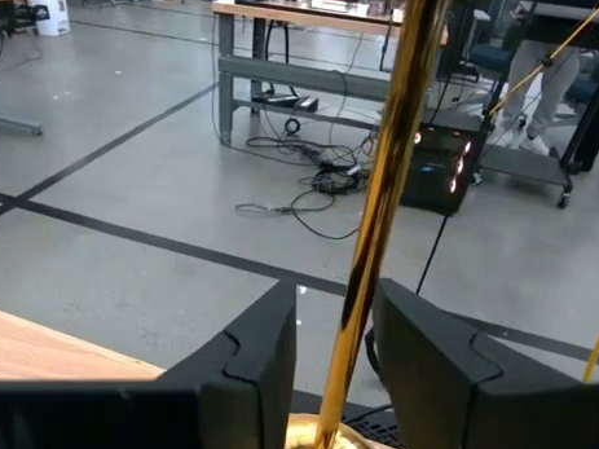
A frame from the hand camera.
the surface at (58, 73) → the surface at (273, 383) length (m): 4.16
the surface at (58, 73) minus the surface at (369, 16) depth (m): 1.40
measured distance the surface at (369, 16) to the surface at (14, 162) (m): 2.03
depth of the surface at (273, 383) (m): 0.07
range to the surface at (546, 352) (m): 1.51
